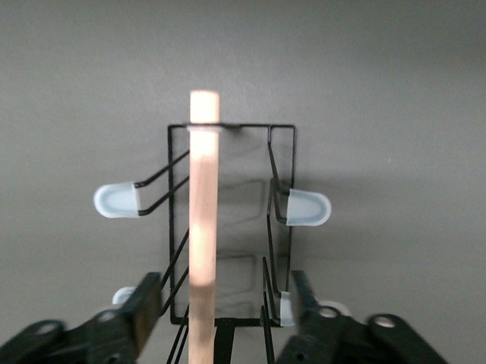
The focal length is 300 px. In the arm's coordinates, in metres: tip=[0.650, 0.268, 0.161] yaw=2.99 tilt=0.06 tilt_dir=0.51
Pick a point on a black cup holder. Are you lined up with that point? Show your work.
Black cup holder: at (228, 227)
Where the gripper would land: (243, 223)
Offset right in the picture ≈ -0.016 m
Offset up in the picture ≈ -0.006 m
Picture right, in the arm's axes = (cos(yaw), sin(yaw)) = (cos(2.99), sin(2.99)) = (-0.989, 0.151)
Picture up, in the arm's axes = (-sin(yaw), cos(yaw)) = (-0.151, -0.989)
Move = offset right · picture right + offset up · picture up = -0.016 · (-0.989, 0.151) + (-0.006) · (-0.151, -0.989) = (0.017, 0.004) m
New position = tip + move = (0.650, 0.268) + (0.017, 0.004) = (0.667, 0.272) m
Length of the move = √(0.017² + 0.004²) = 0.017 m
Lined up (within 0.02 m)? 0.017 < 0.02, so yes
